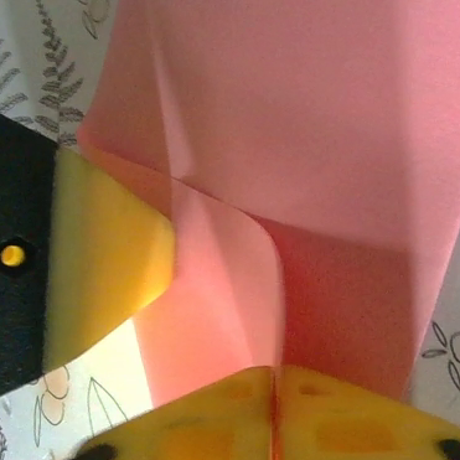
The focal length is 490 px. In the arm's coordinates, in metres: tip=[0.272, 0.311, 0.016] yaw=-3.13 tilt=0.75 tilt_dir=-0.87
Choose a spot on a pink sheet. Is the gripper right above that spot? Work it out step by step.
Pink sheet: pixel (310, 63)
Where the gripper would land: (282, 386)
Offset right in the image ≈ 0.010 m
Offset up in the image ≈ 0.063 m
Image right, in the arm's axes = (cos(yaw), sin(yaw)) = (cos(-3.13), sin(-3.13)) = (-1.000, -0.012)
Image up, in the arm's axes = (-sin(yaw), cos(yaw)) = (0.012, -1.000)
Move = offset right × image right + offset up × image up = 0.010 × (-1.000, -0.012) + 0.063 × (0.012, -1.000) = (-0.009, -0.063) m
Target = tip + move = (0.272, 0.311) + (-0.009, -0.063) = (0.263, 0.248) m
Distance to move = √((-0.009)² + (-0.063)²) = 0.064 m
Lined up (within 0.02 m)? 0.064 ≥ 0.02, so no
